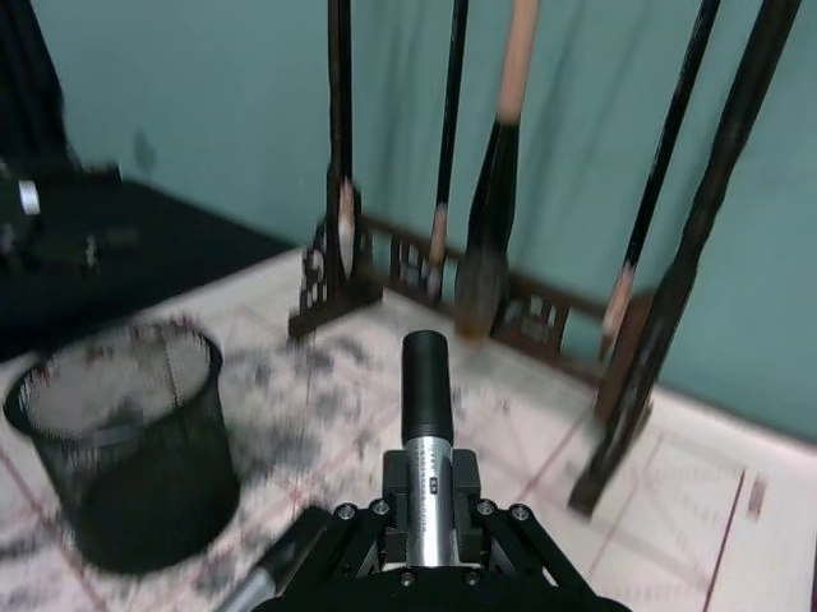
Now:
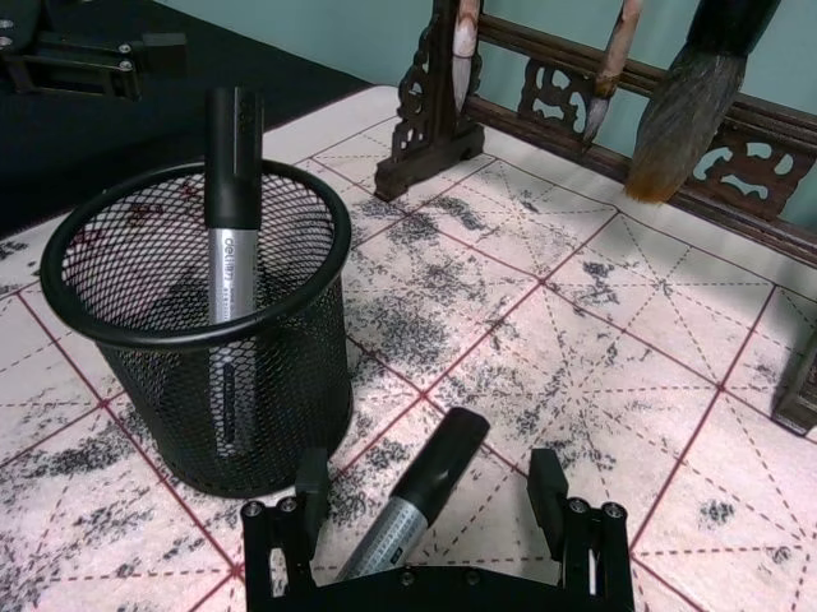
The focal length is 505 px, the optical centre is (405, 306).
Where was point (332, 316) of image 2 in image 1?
[208, 427]
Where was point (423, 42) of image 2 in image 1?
[319, 230]
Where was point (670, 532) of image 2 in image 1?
hidden
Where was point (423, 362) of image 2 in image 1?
[300, 470]
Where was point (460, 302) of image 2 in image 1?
[338, 422]
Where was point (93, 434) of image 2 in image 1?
[23, 531]
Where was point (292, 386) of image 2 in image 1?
[174, 478]
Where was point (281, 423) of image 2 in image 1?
[166, 508]
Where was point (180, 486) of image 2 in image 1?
[87, 570]
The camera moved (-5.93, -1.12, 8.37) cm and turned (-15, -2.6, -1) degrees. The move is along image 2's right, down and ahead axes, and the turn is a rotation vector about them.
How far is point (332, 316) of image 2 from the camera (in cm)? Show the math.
Match in image 1: (208, 427)
Lens distortion: small
Without the rotation = (208, 427) rotated by (15, 2.6, 1) degrees = (238, 289)
Shift in x = 238 - 332 = -94 px
Pixels from centre = 238 - 405 = -167 px
Depth = (focal length * move right - pixels from centre * move ahead) / shift = (505 * (-5.93) - (-167) * 8.37) / (-94) = (-2994.65 - (-1397.79)) / (-94) = -1596.86 / (-94) = 17.0 cm
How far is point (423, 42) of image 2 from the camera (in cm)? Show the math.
Match in image 1: (319, 230)
Lens distortion: small
Without the rotation = (319, 230) rotated by (15, 2.6, 1) degrees = (339, 85)
Shift in x = 339 - 423 = -84 px
Pixels from centre = 339 - 405 = -66 px
Depth = (focal length * move right - pixels from centre * move ahead) / shift = (505 * (-5.93) - (-66) * 8.37) / (-84) = (-2994.65 - (-552.42)) / (-84) = -2442.23 / (-84) = 29.1 cm
